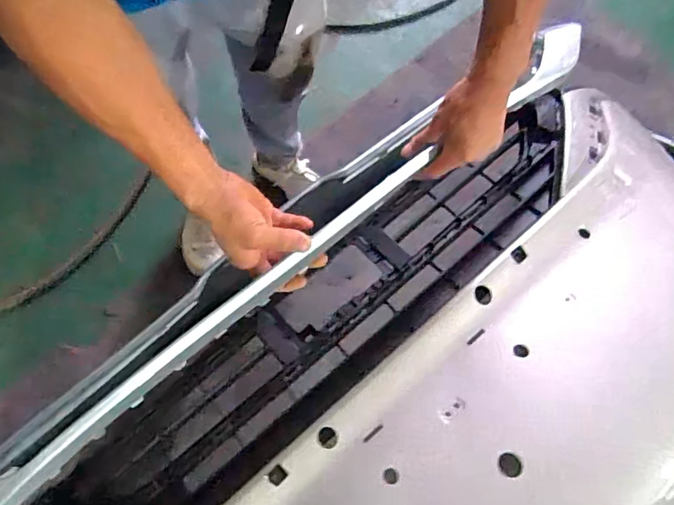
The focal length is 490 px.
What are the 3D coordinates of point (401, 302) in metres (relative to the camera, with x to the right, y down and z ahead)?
(0.085, 0.068, 0.687)

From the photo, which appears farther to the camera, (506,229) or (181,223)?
(181,223)

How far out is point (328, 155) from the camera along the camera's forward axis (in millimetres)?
1455

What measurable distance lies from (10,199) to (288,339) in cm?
107.3

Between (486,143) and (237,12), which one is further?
(237,12)

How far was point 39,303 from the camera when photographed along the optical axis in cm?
117.9

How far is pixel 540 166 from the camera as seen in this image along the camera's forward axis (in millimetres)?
811

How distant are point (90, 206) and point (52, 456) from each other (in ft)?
3.429

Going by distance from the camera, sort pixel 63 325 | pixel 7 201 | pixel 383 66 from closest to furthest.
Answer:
pixel 63 325, pixel 7 201, pixel 383 66

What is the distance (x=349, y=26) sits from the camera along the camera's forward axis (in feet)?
5.042

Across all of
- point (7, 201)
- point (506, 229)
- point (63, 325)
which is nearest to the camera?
point (506, 229)

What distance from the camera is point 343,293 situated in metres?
1.303

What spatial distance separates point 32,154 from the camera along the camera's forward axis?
4.293 feet

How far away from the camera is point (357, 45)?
4.963 ft

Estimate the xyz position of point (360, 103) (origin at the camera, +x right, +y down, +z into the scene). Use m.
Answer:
(0.063, -0.438, 1.467)

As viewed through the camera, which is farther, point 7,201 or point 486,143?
point 7,201

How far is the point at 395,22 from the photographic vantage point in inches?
60.09

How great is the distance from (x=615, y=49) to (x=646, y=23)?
0.451 ft

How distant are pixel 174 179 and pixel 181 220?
32.79 inches

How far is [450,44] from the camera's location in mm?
1496

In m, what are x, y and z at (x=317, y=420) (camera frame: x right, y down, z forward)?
(-0.026, 0.207, 0.607)

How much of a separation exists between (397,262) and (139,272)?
2.514 feet

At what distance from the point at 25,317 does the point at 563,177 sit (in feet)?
3.984
